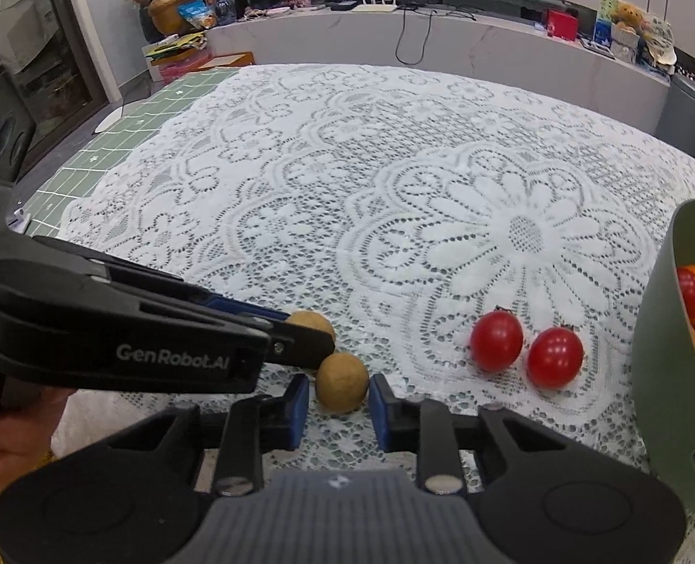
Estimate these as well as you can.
What's the depth of the spot at (411, 110) in this frame? Answer: ~36.2 cm
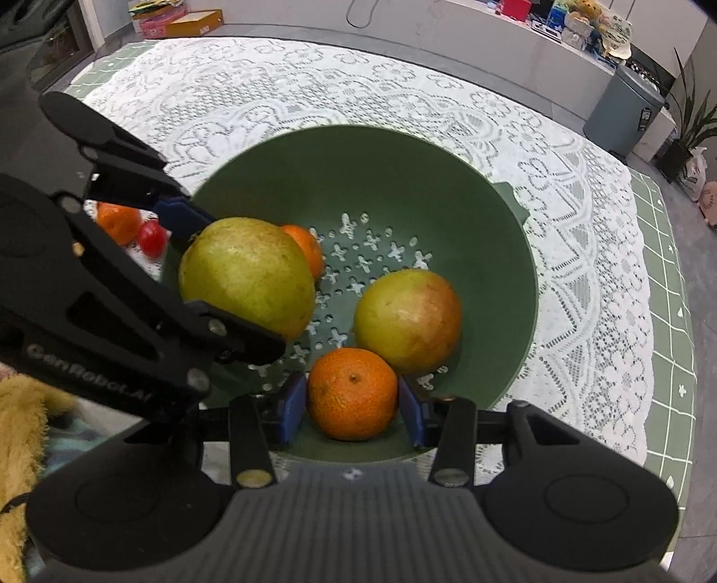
What's the depth of the spot at (584, 428) in this frame? Answer: ~20.3 cm
